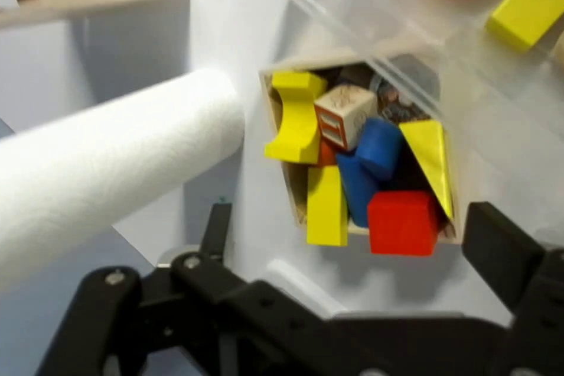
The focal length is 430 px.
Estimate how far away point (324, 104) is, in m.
0.290
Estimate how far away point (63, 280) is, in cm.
57.5
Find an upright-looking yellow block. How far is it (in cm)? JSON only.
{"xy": [327, 205], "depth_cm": 33.1}
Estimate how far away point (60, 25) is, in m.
0.538
